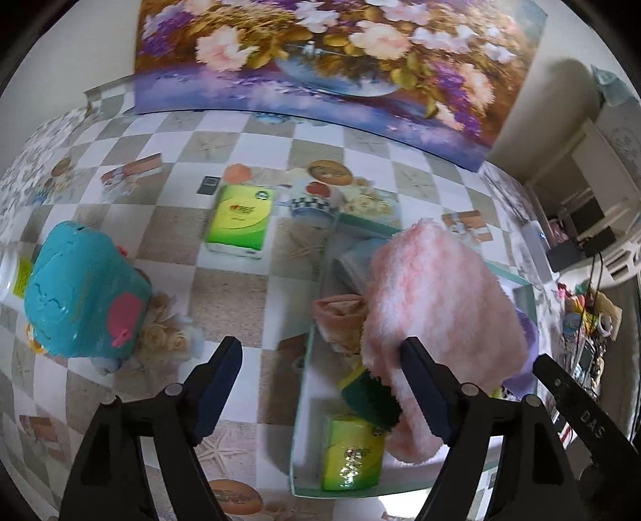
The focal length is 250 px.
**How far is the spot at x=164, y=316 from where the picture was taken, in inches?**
6.9 inches

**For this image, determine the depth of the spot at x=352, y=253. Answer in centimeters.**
19.3 centimeters

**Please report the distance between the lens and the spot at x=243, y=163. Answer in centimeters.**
24.6 centimeters

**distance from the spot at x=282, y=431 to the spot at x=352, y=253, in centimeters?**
15.3 centimeters

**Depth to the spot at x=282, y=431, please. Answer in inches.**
6.5 inches

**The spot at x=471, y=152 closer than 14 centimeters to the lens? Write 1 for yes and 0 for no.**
0

